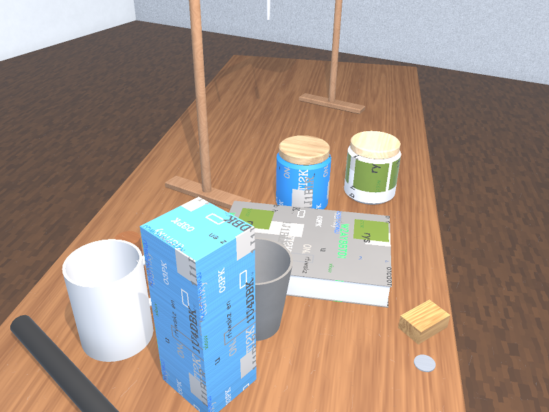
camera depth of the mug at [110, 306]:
21.9 in
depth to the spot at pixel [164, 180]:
37.3 in
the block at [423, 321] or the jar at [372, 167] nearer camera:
The block
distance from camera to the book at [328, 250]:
28.3 in
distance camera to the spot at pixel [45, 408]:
21.4 in
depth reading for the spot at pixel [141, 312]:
23.3 in
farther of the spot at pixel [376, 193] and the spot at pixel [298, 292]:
The spot at pixel [376, 193]
